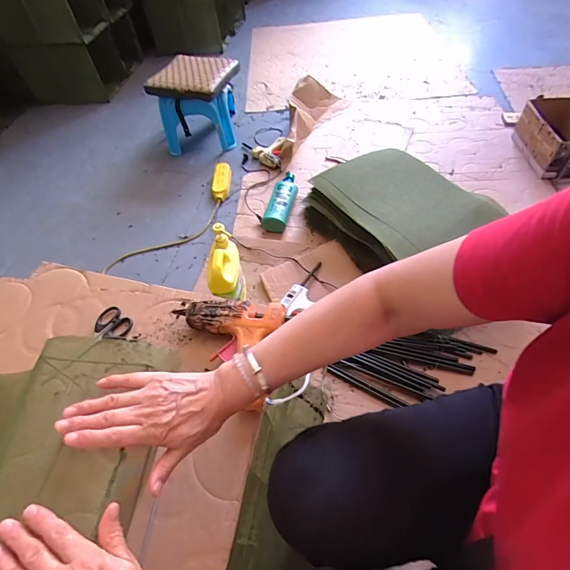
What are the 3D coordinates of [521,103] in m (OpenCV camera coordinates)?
(1.014, -0.780, 1.521)

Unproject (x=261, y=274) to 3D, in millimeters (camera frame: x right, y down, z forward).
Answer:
(-68, -31, 1040)

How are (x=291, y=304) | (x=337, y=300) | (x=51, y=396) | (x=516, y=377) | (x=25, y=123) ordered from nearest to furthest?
(x=516, y=377) < (x=337, y=300) < (x=51, y=396) < (x=291, y=304) < (x=25, y=123)

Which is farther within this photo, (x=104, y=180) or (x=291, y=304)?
(x=104, y=180)

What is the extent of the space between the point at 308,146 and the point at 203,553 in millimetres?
1374

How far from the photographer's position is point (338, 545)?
33.7 centimetres

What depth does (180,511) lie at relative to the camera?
17.25 inches

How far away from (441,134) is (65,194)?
4.941 ft

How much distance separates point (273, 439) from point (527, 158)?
4.324ft

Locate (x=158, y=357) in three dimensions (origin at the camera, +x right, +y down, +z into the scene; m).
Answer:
(-0.202, 0.115, 0.566)

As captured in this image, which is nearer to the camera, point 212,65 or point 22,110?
point 212,65

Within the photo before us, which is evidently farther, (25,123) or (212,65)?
(25,123)

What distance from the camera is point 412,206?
0.992 metres

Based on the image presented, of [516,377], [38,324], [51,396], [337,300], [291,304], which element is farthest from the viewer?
[291,304]

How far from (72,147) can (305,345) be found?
5.504 feet

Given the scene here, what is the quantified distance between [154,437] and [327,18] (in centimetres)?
267.5

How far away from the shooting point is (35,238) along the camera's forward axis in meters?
1.231

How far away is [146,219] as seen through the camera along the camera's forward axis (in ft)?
4.235

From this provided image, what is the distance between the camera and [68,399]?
0.531 m

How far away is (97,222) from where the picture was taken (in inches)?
49.79

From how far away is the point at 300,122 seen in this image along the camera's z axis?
1.452 m

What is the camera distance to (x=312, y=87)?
58.37 inches

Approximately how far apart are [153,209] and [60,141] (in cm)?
69.9
